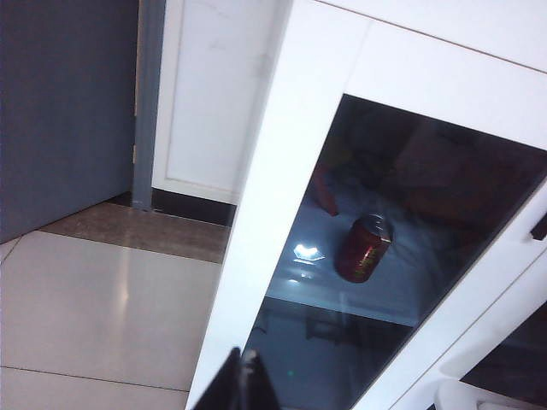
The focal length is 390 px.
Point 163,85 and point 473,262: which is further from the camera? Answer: point 163,85
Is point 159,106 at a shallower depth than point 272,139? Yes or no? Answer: no
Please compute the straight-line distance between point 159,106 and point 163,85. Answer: 6.2 cm
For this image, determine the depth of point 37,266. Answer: 106.8 cm
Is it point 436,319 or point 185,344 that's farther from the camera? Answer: point 185,344
